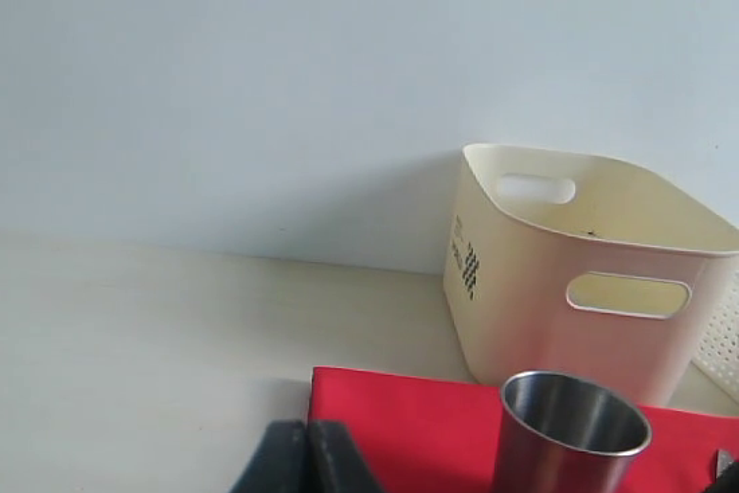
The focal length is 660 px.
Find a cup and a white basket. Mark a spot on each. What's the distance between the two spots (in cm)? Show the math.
Cup: pixel (570, 430), depth ≈ 39.2 cm
White basket: pixel (587, 269), depth ≈ 44.4 cm
Offset across the image ≈ 10.2 cm
Depth offset = 44.4 − 39.2 = 5.2 cm
Total distance = √(offset across the image² + depth offset²) = √(10.2² + 5.2²) = 11.4 cm
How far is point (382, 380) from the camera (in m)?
0.492
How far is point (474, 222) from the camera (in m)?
0.552
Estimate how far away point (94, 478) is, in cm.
39.8
